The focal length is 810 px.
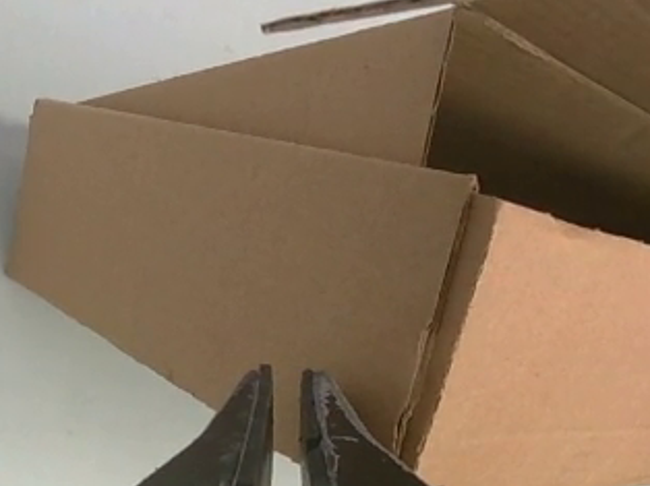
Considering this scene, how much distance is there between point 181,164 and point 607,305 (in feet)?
0.341

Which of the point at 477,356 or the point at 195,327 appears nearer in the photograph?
the point at 477,356

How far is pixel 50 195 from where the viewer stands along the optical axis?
0.823ft

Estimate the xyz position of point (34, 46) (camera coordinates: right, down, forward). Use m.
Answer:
(-0.112, -0.075, 0.310)

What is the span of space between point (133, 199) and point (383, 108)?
80 mm

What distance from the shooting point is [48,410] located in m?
0.271

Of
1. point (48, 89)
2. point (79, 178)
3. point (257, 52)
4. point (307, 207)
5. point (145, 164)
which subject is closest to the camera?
point (307, 207)

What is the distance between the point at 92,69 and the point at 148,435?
149mm

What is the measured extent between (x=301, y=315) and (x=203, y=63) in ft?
0.806

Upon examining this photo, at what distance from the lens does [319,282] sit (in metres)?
0.162

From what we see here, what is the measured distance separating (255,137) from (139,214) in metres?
0.048

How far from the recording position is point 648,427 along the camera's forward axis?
8.00 inches

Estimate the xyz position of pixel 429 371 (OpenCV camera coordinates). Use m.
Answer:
(0.019, 0.023, 0.145)

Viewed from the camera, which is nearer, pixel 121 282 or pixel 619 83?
pixel 619 83

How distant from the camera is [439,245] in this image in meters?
0.143

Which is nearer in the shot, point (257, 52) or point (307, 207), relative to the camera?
point (307, 207)

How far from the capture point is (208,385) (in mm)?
182

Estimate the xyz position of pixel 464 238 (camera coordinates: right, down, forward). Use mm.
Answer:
(24, -1, 142)

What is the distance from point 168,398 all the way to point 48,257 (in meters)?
0.089

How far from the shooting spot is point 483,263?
14.0 centimetres

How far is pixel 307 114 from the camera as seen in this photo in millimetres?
182

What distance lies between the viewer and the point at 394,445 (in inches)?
5.71

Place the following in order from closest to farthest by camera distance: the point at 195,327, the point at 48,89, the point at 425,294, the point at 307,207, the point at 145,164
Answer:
the point at 425,294, the point at 307,207, the point at 195,327, the point at 145,164, the point at 48,89
